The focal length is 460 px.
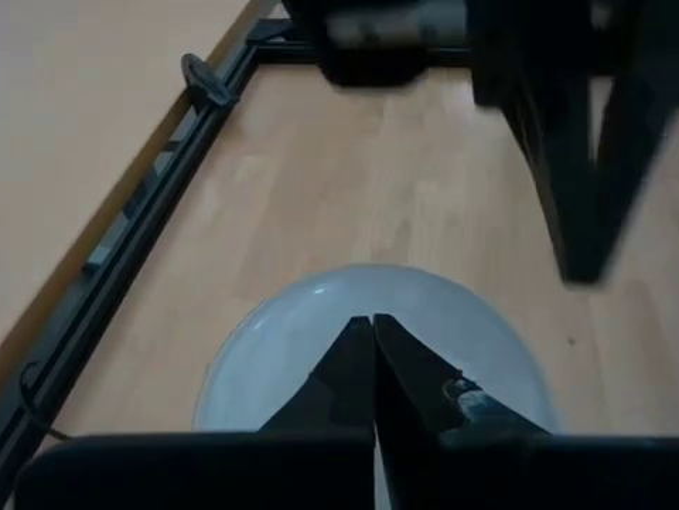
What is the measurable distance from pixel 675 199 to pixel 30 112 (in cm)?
67.5

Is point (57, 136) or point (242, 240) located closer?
point (242, 240)

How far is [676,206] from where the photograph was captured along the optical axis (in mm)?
374

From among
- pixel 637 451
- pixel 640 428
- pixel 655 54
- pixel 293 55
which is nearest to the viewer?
pixel 637 451

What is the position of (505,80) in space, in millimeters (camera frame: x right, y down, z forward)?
(48, -50, 133)

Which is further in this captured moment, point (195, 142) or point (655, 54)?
point (195, 142)

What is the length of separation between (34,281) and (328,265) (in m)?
0.241

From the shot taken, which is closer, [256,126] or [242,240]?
[242,240]

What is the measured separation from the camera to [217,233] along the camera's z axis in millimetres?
388

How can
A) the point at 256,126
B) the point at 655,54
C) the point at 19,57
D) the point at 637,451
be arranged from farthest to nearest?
the point at 19,57 > the point at 256,126 > the point at 655,54 > the point at 637,451

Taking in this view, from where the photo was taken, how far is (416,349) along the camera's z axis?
0.087m

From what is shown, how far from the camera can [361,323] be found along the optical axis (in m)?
0.101

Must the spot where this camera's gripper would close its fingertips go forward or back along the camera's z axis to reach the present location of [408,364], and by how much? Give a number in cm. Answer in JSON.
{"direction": "back", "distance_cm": 3.0}

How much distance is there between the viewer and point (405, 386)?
7.3 centimetres

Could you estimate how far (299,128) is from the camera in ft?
1.562

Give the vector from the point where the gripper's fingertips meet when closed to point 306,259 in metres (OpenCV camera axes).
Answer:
(-0.034, -0.016, 0.253)

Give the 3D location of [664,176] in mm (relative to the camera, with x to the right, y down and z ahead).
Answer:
(279, -67, 396)

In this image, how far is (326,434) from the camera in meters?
0.037

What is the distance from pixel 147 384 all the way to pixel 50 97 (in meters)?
0.439

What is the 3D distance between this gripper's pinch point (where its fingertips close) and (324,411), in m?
0.048

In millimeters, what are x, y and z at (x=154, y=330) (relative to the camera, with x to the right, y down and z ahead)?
(-135, 55, 330)

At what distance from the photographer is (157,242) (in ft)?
1.264

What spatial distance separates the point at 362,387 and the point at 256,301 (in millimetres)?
278

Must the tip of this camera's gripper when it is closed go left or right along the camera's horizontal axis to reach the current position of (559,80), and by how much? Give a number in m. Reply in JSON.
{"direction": "right", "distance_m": 0.051}

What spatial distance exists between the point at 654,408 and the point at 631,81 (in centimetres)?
23.5

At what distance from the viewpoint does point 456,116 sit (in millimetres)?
470
